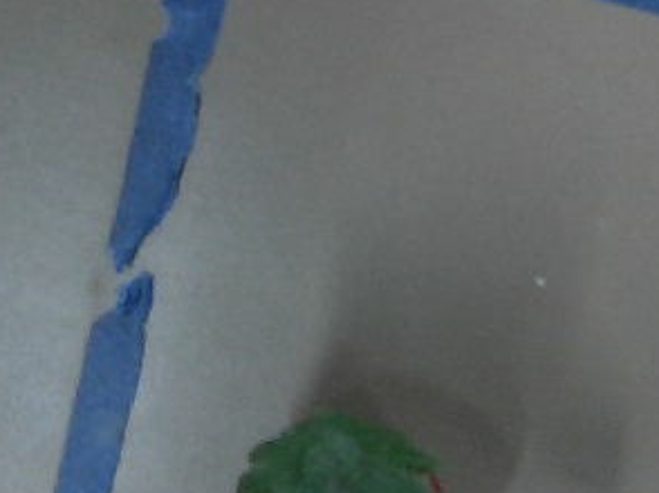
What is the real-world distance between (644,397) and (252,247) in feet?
0.216

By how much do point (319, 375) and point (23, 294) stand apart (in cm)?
5.0

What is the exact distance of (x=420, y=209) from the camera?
0.161 m

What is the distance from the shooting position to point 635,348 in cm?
16.0

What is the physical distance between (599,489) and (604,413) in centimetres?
1.3

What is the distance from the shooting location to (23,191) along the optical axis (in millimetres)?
170

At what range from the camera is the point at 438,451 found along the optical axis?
0.168 m

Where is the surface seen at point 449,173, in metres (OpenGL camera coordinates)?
(0.018, 0.011, -0.159)

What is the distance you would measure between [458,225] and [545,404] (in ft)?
0.105

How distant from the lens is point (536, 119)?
0.155 meters

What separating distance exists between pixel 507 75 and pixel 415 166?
0.020 meters

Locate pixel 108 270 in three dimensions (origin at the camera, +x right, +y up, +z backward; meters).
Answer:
(-0.036, -0.004, -0.170)

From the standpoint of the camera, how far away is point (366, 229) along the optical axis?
0.534ft

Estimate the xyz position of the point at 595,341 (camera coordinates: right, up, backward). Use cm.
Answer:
(4.1, -1.5, -16.1)

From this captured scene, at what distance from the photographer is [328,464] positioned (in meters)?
0.149

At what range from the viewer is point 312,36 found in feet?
0.518

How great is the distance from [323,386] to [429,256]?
28 millimetres

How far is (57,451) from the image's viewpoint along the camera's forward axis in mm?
178
